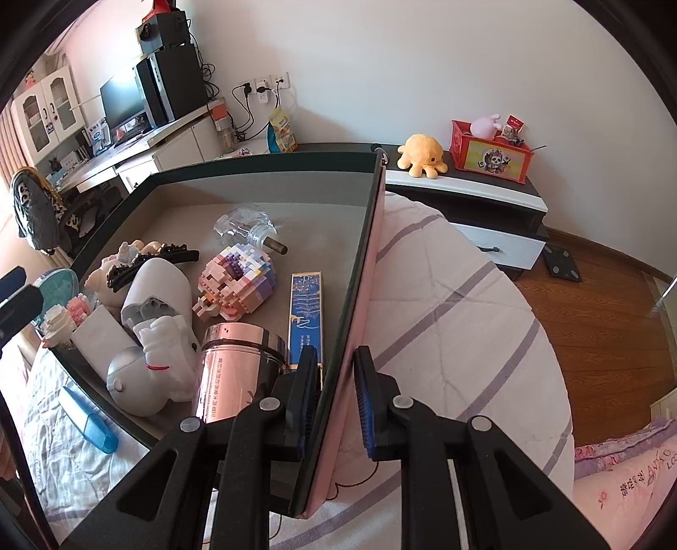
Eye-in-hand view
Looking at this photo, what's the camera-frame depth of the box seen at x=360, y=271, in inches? 4.7 inches from the camera.
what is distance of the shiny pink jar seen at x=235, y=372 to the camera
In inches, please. Approximately 4.1 inches.
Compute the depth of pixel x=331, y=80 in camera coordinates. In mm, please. The camera is 871 millimetres from pixel x=331, y=80.
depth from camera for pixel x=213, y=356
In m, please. Pixel x=213, y=356 sits about 0.109 metres away.
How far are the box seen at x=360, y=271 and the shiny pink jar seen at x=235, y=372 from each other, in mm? Somewhere around 73 millimetres.
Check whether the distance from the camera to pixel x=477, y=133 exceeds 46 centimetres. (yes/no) yes
